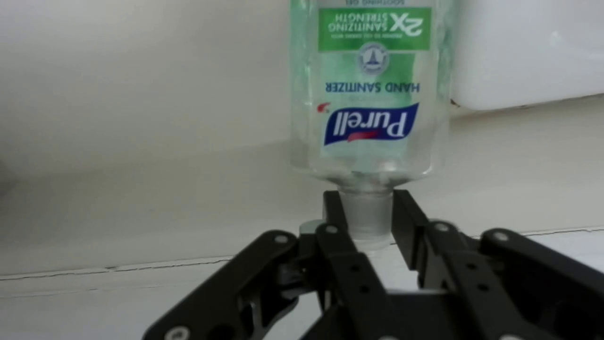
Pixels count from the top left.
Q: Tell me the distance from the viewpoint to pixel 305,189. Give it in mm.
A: 260 millimeters
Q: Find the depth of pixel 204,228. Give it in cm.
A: 26.1 centimeters
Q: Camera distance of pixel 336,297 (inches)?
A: 3.6 inches
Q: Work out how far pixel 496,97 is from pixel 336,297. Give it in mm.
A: 202 millimeters
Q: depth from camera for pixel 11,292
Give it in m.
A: 0.286 meters
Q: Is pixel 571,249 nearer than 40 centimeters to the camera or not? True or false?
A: true
